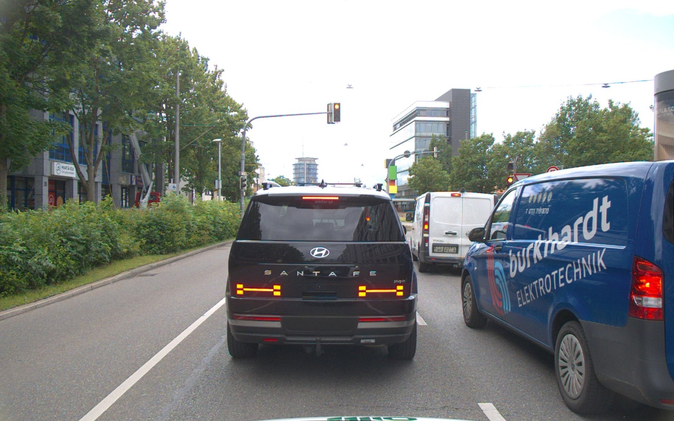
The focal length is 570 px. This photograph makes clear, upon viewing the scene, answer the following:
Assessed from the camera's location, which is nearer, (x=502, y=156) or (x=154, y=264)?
(x=154, y=264)

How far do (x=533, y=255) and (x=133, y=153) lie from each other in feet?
147

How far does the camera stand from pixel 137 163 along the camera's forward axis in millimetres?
45959

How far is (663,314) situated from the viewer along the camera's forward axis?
135 inches

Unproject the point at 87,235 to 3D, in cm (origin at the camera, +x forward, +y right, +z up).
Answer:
(1261, -567, -61)

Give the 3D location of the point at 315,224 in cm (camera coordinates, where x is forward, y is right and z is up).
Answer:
(683, -33, -20)

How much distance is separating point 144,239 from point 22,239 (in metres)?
7.39

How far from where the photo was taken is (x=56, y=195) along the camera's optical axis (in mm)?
37891

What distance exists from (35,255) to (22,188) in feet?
104

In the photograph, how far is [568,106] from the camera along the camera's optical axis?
63711mm

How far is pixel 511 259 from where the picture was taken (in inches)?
237

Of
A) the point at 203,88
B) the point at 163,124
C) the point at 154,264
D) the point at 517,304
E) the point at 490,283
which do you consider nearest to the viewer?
the point at 517,304

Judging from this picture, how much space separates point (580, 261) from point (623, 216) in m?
0.54

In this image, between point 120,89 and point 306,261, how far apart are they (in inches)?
990

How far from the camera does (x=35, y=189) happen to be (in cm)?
3509

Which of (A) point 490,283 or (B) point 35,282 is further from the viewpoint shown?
(B) point 35,282

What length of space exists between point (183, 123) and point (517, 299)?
4142 centimetres

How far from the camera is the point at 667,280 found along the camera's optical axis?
346 centimetres

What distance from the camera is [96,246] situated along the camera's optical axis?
495 inches

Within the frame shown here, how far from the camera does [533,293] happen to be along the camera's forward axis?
17.6 ft

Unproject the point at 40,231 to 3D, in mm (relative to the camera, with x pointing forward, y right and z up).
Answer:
(10538, -5617, -430)

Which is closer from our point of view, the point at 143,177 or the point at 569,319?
the point at 569,319

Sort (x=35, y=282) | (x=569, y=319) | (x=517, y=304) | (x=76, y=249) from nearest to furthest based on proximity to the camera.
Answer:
(x=569, y=319), (x=517, y=304), (x=35, y=282), (x=76, y=249)
